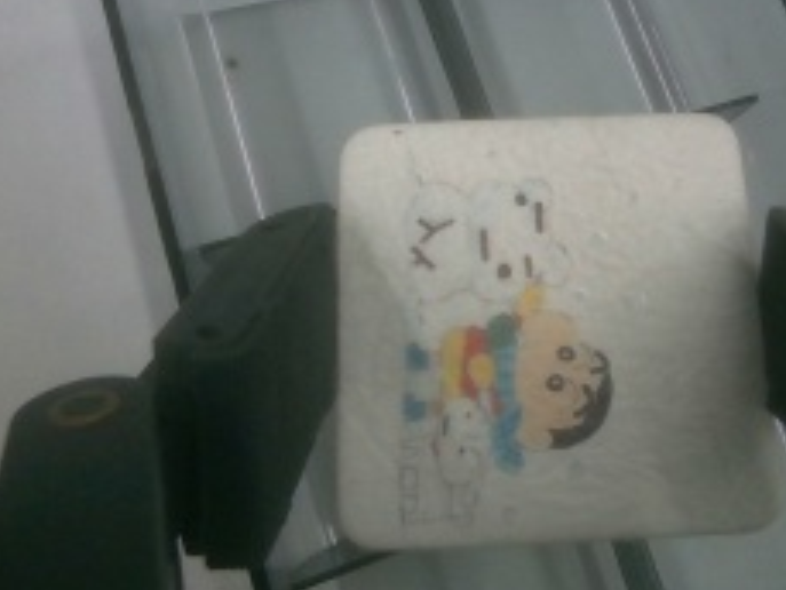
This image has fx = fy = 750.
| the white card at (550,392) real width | 5 cm |
